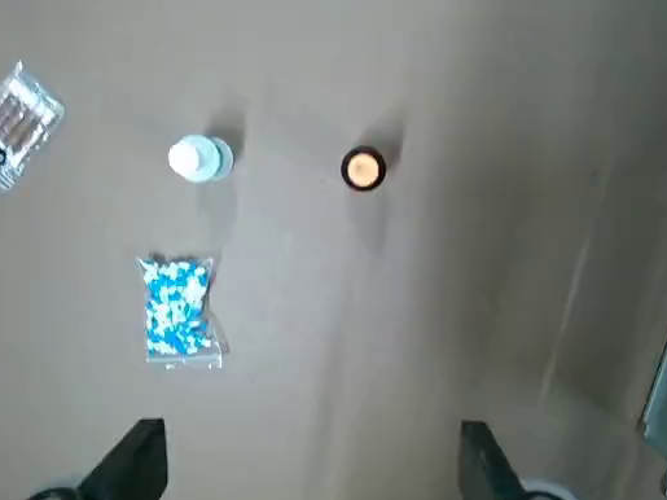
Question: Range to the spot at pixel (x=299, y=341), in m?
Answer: 0.602 m.

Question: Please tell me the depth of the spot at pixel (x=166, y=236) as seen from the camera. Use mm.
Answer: 593 mm.

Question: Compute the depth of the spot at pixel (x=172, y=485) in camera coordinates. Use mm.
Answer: 646 mm.

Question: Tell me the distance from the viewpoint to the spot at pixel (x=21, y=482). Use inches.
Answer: 26.0 in.

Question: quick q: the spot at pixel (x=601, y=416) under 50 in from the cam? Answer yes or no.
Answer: Yes.

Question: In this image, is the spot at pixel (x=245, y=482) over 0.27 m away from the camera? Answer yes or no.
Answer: Yes.

